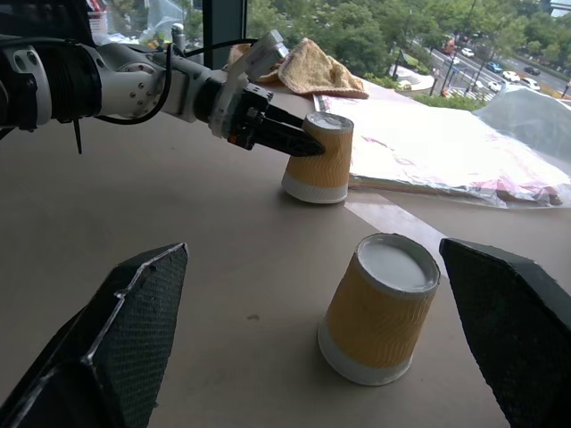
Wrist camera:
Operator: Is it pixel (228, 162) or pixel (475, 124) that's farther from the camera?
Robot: pixel (475, 124)
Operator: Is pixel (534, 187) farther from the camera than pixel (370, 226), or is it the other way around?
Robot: pixel (534, 187)
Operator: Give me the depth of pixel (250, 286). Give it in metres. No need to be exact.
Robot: 0.30
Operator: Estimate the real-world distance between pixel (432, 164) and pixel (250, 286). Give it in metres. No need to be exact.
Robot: 0.32
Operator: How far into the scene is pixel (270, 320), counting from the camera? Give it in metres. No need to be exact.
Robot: 0.27
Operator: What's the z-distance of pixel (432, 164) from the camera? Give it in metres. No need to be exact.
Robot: 0.48
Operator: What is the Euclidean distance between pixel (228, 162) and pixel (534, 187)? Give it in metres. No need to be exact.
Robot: 0.39
